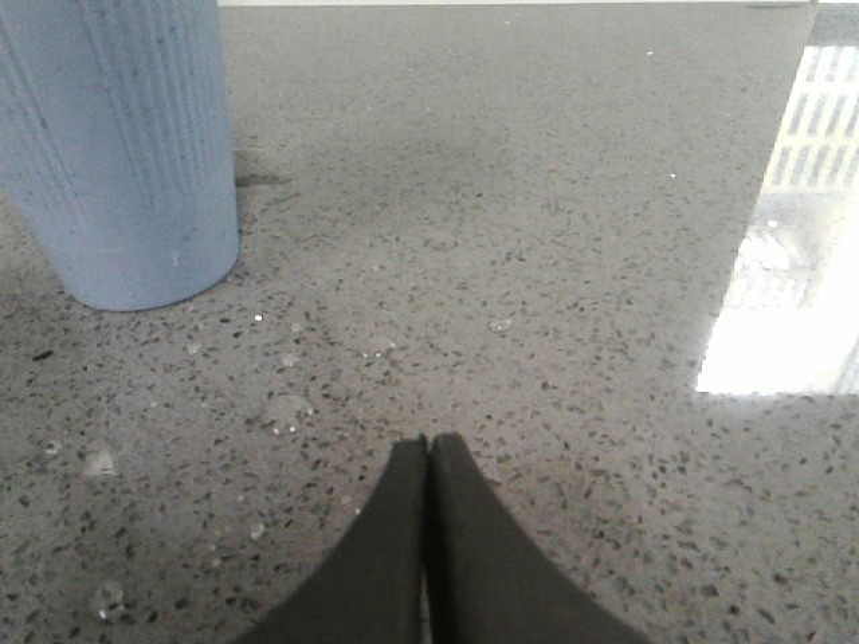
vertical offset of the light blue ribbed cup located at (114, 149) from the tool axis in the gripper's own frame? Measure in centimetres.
The gripper should go 5.0 centimetres up.

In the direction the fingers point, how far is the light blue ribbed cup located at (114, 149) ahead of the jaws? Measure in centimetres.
Close to 7.4 centimetres.

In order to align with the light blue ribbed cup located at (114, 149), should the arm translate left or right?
left

